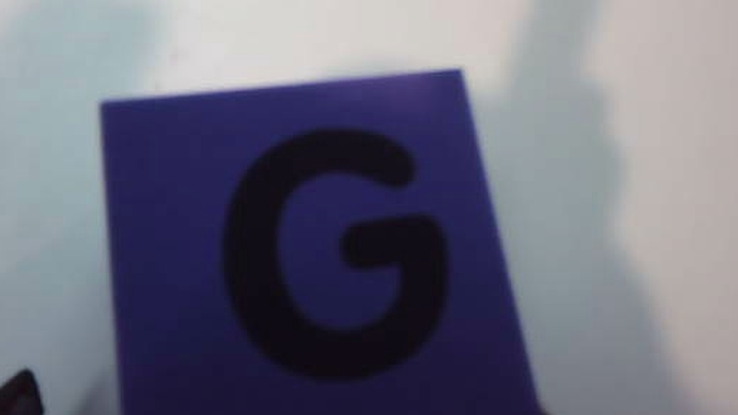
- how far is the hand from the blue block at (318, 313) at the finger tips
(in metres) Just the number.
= 0.023
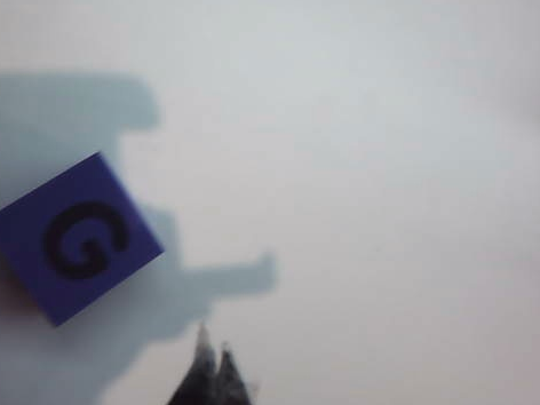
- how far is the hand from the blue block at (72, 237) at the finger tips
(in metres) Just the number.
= 0.132
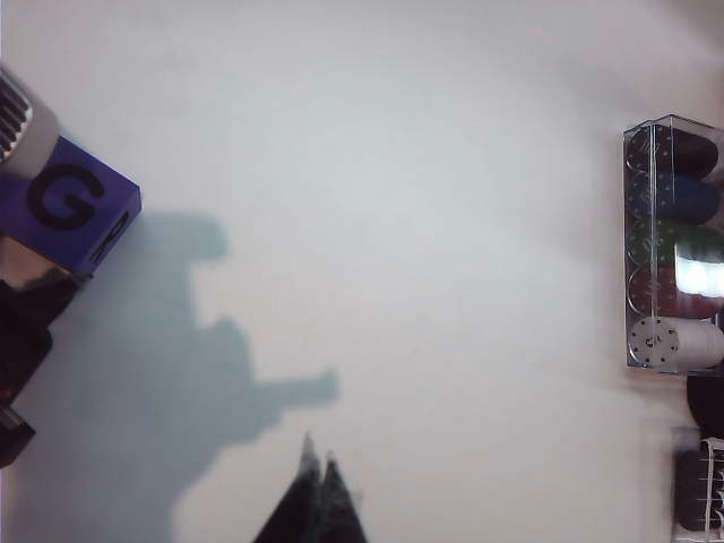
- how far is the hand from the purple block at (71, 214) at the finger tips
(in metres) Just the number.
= 0.200
